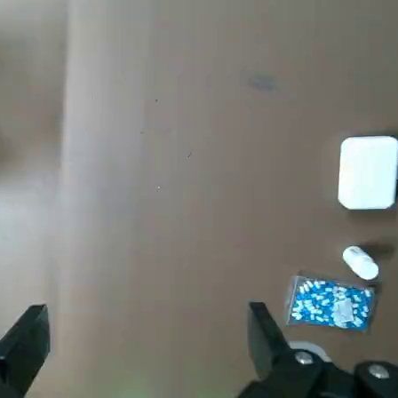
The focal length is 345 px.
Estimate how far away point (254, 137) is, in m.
0.541
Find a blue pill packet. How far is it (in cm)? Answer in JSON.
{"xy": [330, 303], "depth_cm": 58.6}
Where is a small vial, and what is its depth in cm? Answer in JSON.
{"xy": [360, 261], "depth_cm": 53.5}
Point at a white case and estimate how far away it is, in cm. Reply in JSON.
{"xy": [370, 172], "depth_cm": 50.7}
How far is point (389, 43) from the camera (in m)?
0.492
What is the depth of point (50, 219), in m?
0.608
